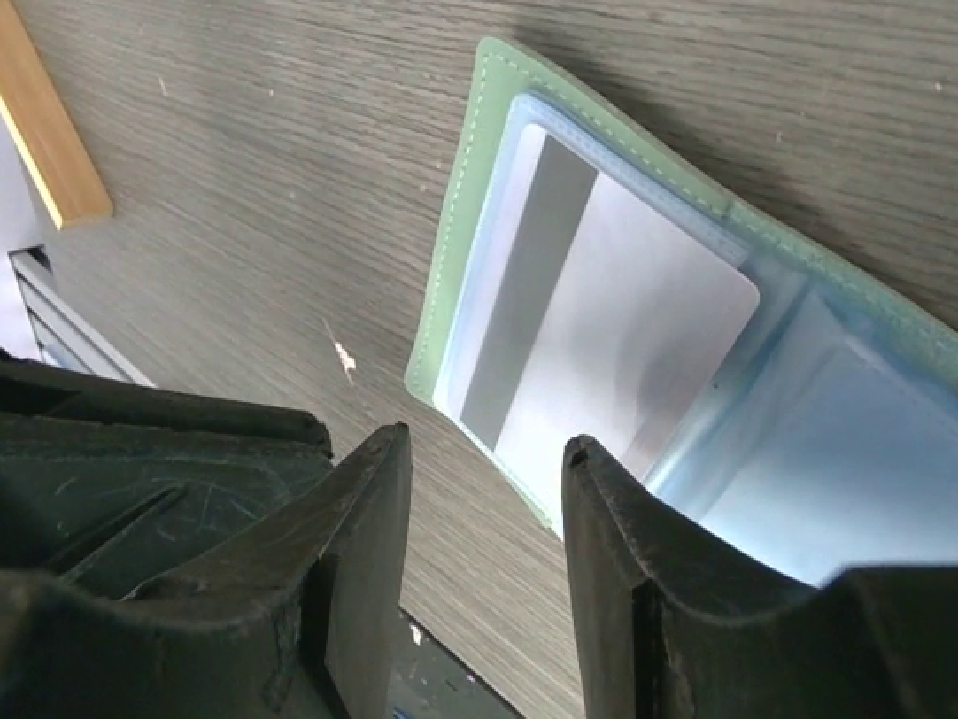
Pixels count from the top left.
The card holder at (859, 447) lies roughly 6.7 centimeters from the fingertips.
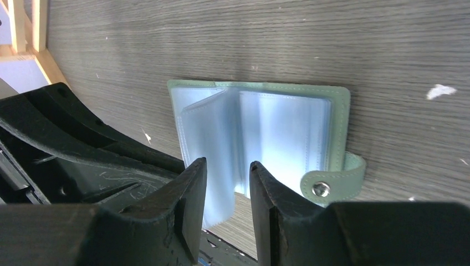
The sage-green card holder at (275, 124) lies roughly 4.7 centimeters from the fingertips.
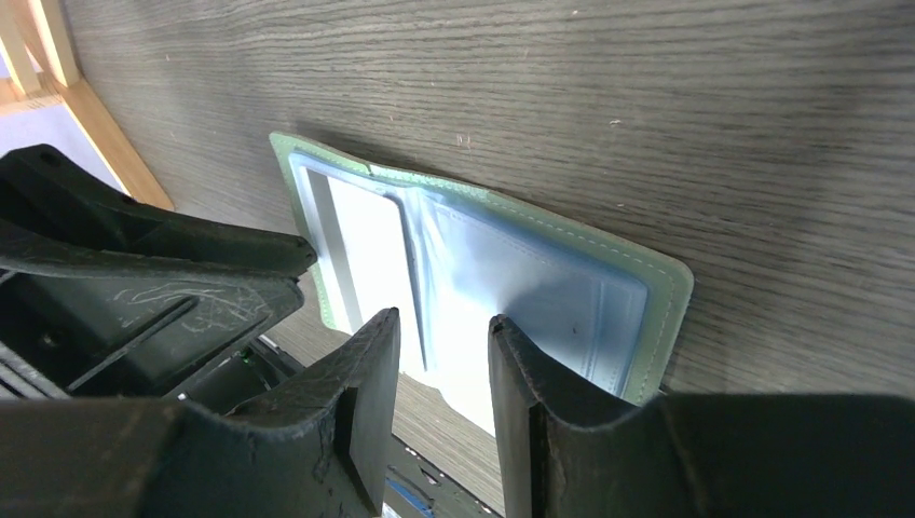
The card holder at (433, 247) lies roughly 2.5 centimeters from the fingertips.
